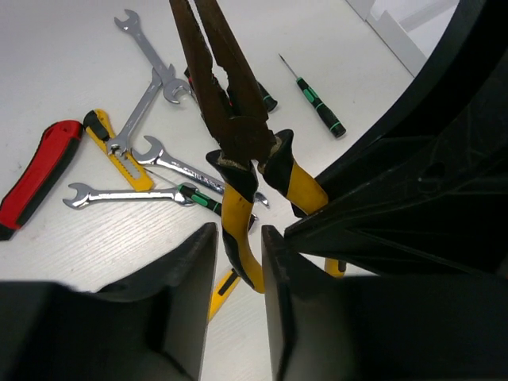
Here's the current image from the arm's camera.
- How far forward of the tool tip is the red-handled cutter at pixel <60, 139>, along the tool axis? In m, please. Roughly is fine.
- 0.20 metres.
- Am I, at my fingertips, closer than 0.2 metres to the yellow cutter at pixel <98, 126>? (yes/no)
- no
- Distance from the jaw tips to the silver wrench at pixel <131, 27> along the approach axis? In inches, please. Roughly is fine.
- Around 15 inches to go.
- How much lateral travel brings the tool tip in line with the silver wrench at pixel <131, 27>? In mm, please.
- Around 163 millimetres to the left.
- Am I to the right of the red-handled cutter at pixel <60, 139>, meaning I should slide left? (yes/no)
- yes
